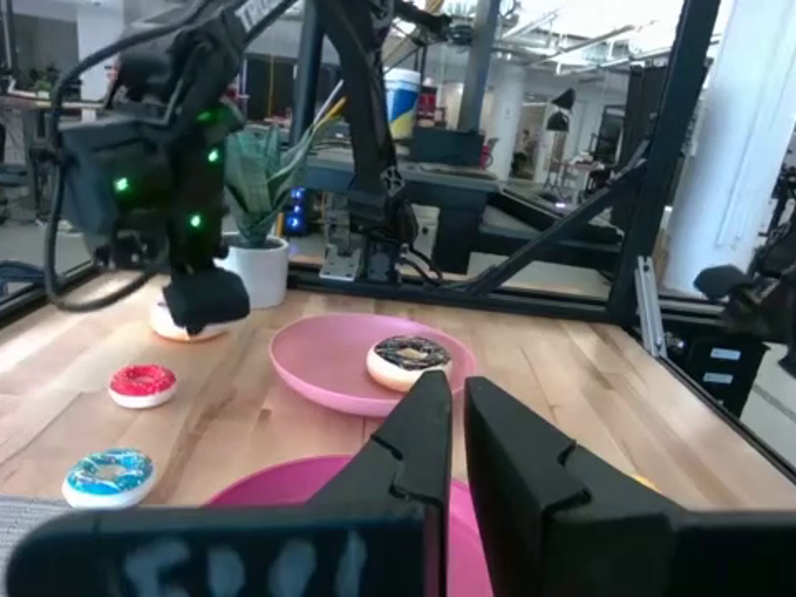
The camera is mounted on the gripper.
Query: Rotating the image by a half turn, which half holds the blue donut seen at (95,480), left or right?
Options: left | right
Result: right
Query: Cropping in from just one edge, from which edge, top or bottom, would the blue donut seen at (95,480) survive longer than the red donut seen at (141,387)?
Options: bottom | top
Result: top
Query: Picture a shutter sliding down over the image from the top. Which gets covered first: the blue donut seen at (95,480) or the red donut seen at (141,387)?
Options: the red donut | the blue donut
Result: the red donut
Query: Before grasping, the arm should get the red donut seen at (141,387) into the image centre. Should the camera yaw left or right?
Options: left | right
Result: left
